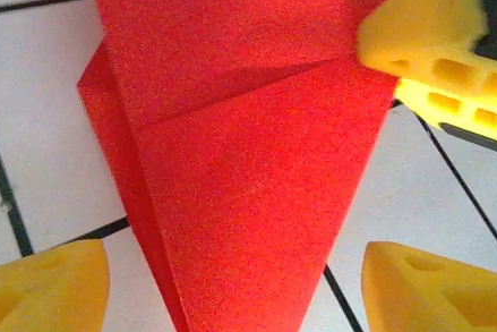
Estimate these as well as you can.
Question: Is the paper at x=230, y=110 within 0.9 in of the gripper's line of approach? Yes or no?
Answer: yes

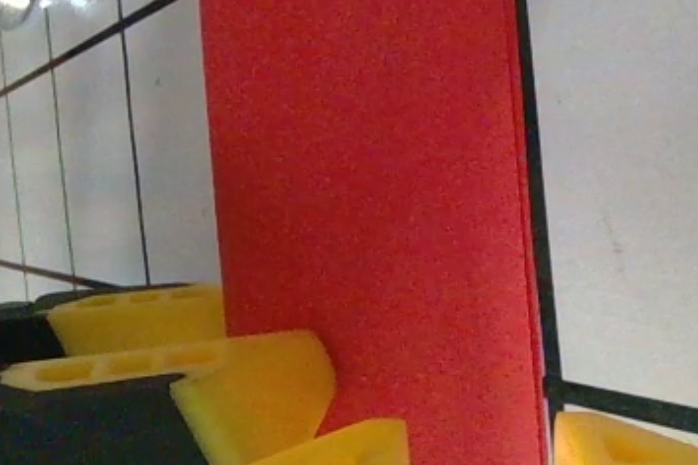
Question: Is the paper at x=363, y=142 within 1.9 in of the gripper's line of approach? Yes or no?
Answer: yes

